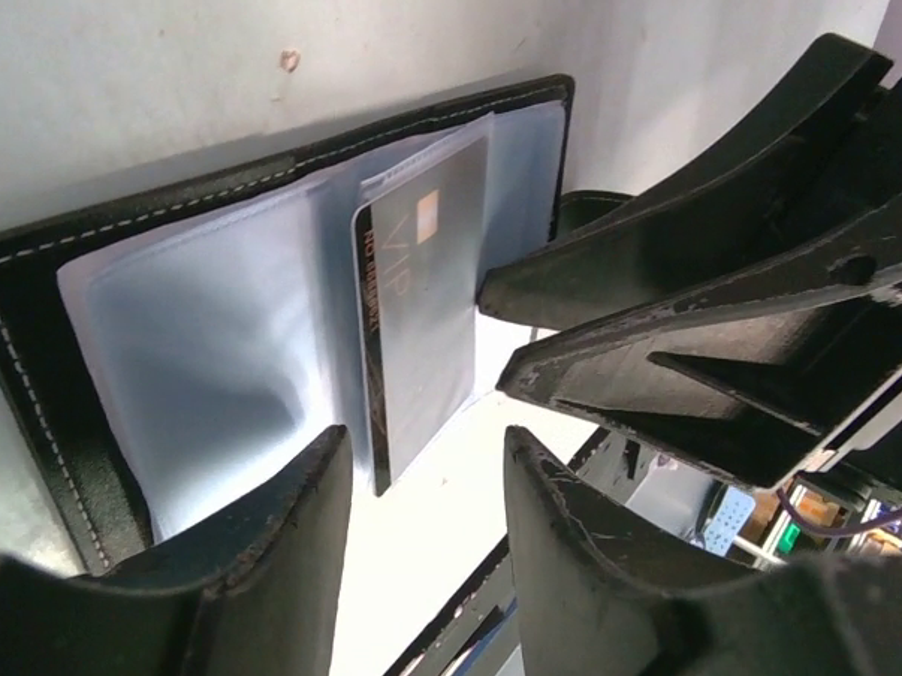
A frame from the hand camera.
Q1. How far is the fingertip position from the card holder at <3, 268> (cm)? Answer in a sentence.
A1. Right now, the card holder at <3, 268> is 8.9 centimetres from the gripper tips.

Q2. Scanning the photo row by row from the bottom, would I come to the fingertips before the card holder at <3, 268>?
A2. Yes.

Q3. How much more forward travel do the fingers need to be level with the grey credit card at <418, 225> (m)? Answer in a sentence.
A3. Moving straight along its axis, the tool tip reaches the level of the grey credit card at <418, 225> after 0.039 metres.

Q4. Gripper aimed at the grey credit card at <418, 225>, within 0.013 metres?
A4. No.

